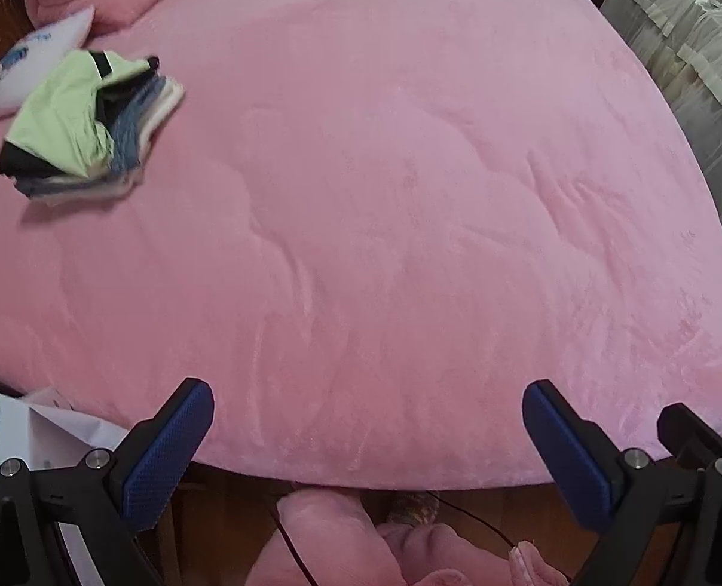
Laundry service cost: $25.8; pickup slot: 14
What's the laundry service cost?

$25.8

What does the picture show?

A robot or hand-held gripper is in front of a bed with a plush pink cover, with a pile of folded clothes on the left.

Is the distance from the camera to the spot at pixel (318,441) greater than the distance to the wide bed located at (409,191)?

no

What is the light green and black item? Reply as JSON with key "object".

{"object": "folded garment"}

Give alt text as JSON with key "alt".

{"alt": "A pink bed with a stack of folded clothes on it, seen between two gripper fingers"}

